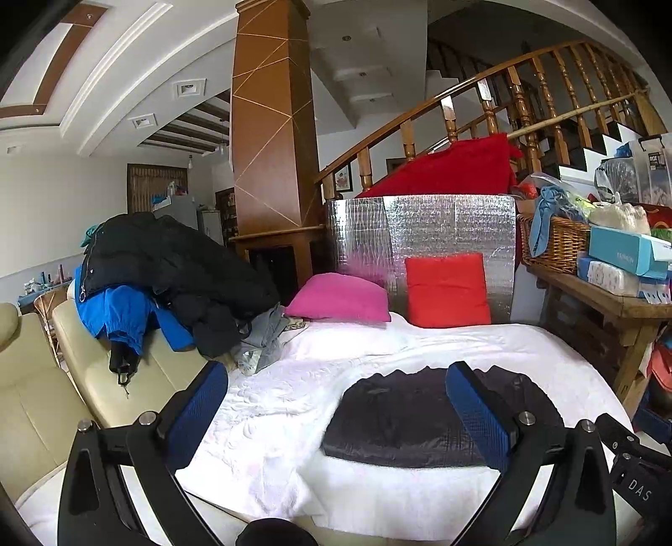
Less than 180 cm from the camera: is that where pixel (x=494, y=284) is? (yes/no)
Answer:
Yes
How far is pixel (x=369, y=370) from me, looking through this camera, in centimetres? Leave out the unit.
Answer:
79.1
How far away from the viewer does pixel (x=444, y=174) sit, in centimetres? Leave out the unit.
Answer:
113.8
Which is farther away in this picture, pixel (x=163, y=161) or pixel (x=133, y=380)?
Answer:
pixel (x=163, y=161)
Say which is more distant from the camera: pixel (x=204, y=115) or pixel (x=262, y=213).
Answer:
pixel (x=204, y=115)
